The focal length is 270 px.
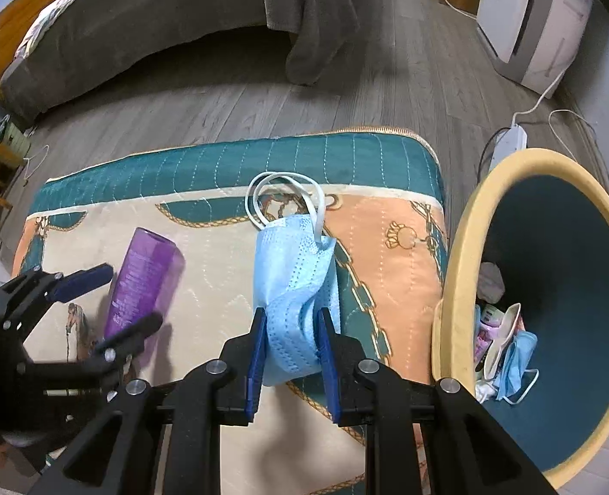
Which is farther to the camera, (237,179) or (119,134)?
(119,134)

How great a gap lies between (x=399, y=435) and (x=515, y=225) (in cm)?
23.4

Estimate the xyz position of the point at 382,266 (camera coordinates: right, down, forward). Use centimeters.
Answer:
(4.5, 1.1, 14.8)

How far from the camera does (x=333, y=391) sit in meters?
0.071

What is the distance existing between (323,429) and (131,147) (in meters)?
0.732

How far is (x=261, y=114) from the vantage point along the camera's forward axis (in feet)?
1.703

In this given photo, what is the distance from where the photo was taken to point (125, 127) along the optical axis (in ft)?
1.949

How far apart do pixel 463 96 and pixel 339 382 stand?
2.271ft

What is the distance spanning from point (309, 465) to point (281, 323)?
9.6 centimetres

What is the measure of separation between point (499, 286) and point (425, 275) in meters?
0.241

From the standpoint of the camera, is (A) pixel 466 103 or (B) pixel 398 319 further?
(A) pixel 466 103

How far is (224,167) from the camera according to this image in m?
0.176

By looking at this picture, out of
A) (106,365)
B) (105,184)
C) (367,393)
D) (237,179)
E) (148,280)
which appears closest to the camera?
(367,393)

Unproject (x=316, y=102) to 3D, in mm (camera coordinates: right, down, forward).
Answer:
(28, -313, 512)

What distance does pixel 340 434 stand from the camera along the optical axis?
120 mm

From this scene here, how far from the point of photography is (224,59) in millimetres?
626

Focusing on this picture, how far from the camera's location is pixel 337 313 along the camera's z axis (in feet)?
0.439

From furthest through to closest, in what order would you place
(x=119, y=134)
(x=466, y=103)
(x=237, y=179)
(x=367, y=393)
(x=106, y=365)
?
1. (x=119, y=134)
2. (x=466, y=103)
3. (x=237, y=179)
4. (x=106, y=365)
5. (x=367, y=393)

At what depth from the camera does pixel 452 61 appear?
1.757 ft

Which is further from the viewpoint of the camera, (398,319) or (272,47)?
(272,47)

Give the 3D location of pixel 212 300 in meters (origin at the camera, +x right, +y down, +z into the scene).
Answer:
(-0.058, 0.034, 0.159)

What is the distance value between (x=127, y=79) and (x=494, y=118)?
1.221 m

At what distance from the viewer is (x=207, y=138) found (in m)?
0.517
